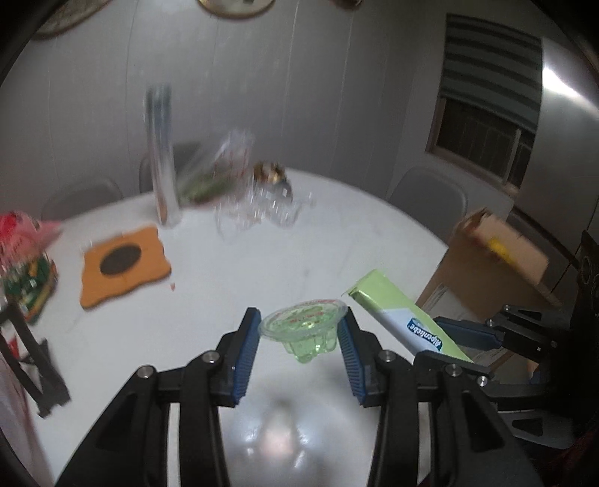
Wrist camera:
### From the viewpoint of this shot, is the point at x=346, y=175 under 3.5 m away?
Yes

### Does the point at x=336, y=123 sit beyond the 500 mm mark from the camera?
Yes

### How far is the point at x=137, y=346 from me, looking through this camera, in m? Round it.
0.22 m

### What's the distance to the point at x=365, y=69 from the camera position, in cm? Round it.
112 cm

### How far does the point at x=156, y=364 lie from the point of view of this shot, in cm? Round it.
21 cm

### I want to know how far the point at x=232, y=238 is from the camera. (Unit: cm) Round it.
43 cm

